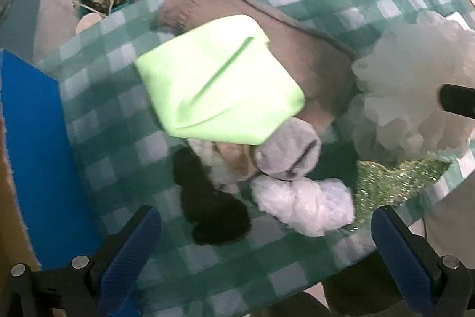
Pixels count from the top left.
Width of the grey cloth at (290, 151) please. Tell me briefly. Best guess: 5.4 cm.
